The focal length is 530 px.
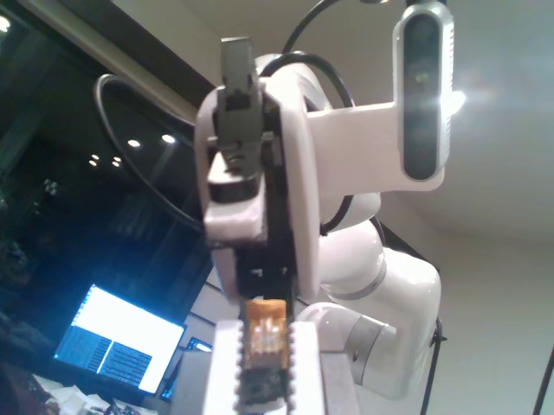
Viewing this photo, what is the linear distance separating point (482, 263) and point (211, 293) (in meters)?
1.75

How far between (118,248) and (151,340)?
0.74 metres

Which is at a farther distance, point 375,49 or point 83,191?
point 83,191

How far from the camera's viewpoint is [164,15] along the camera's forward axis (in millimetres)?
2317

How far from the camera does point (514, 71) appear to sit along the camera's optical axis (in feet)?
6.80

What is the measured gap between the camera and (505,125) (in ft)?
7.83

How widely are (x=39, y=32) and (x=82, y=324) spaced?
1418 mm

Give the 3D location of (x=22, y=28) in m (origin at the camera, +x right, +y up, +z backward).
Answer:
(-1.256, 0.897, -2.612)

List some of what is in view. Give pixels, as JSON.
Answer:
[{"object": "plug", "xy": [264, 332]}]

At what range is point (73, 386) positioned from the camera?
2.18m

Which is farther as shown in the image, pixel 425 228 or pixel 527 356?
pixel 425 228

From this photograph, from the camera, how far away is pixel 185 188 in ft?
10.02

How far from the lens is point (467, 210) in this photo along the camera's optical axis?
10.612 ft

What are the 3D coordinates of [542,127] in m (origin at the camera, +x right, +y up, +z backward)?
(1.142, 0.363, -2.303)

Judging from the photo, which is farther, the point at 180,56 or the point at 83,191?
the point at 83,191

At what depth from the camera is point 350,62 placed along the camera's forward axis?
2.29 meters

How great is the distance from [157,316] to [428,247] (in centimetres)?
208.3

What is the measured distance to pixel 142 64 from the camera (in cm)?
252.2
